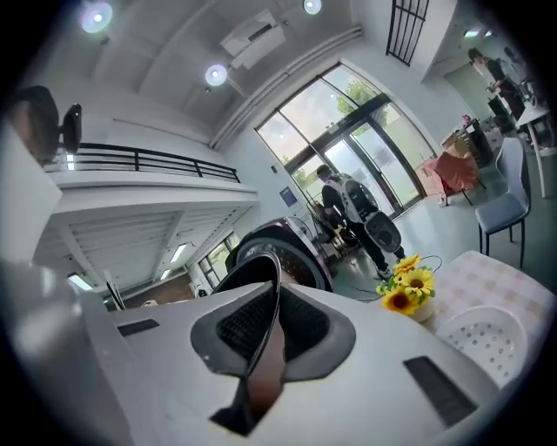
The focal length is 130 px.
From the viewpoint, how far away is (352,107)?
98.28 inches

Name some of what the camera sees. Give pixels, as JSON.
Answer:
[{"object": "white perforated steamer tray", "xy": [483, 344]}]

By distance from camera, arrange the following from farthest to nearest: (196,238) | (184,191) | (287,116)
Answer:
(196,238), (287,116), (184,191)

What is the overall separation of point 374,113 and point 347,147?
1251 millimetres

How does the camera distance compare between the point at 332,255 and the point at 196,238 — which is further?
the point at 196,238

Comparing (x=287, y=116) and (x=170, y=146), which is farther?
(x=287, y=116)

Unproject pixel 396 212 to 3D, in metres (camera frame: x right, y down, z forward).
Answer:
(2.753, -0.160, 2.447)

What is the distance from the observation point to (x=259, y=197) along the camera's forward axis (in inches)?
140.73

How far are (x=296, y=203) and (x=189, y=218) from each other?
250.0 cm

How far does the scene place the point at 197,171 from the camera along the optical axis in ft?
8.14

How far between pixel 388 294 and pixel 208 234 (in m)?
4.89

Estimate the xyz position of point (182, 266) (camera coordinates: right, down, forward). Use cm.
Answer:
(-475.7, 234.4, 549.0)

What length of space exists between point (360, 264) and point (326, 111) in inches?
146.73

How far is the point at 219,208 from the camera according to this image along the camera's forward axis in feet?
10.36

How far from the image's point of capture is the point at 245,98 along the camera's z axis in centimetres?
318.1

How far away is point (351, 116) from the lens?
252.5cm

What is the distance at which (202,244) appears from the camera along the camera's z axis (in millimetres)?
4746

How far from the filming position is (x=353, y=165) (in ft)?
9.09
